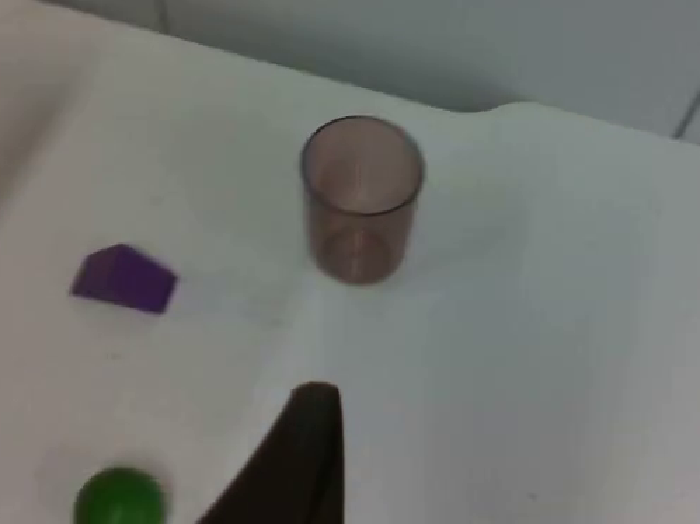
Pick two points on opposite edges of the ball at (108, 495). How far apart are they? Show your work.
Actual span ≈ 4.2 cm
Edge pixels: (77, 495), (164, 495)
Apparent span = 164 - 77 = 87 px
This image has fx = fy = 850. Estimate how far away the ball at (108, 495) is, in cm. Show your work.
Depth = focal length * actual span / apparent span = 850 * 4.2 / 87 = 41.0 cm
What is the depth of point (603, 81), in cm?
61.4
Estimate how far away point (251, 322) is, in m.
0.525
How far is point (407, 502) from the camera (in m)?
0.469
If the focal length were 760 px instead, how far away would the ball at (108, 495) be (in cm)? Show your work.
Depth = focal length * actual span / apparent span = 760 * 4.2 / 87 = 36.7 cm
